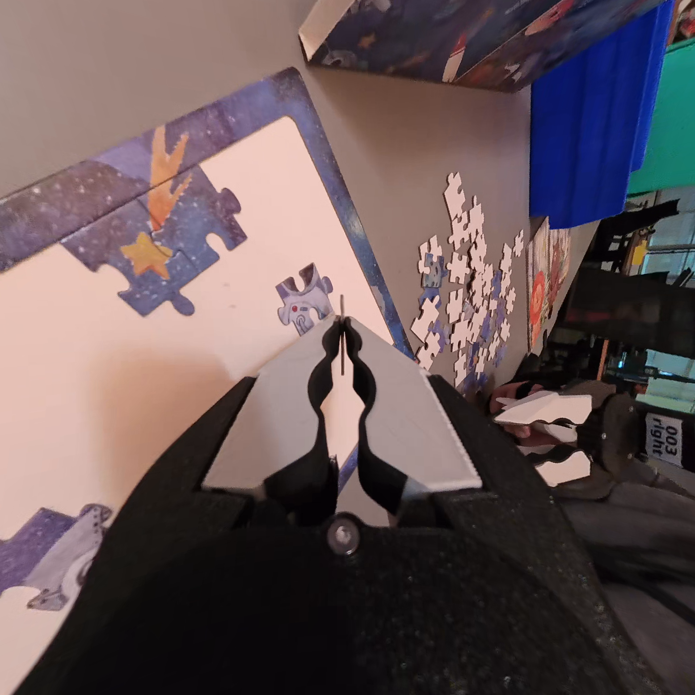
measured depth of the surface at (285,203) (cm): 14
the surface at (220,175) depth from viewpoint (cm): 12
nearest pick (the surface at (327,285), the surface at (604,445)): surface at (327,285)
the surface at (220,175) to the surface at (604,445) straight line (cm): 35
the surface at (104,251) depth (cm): 10
